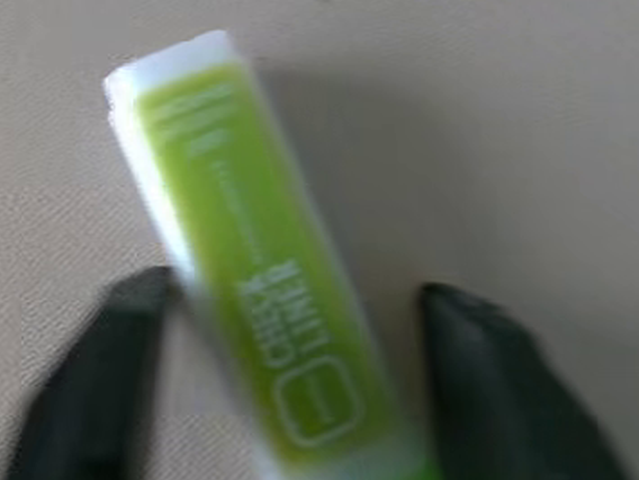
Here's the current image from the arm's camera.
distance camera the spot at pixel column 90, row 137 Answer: 13.1 cm
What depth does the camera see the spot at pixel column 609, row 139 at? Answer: 14.2 cm
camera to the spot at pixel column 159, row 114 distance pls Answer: 11.5 cm
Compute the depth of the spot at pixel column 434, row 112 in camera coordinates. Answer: 14.1 cm
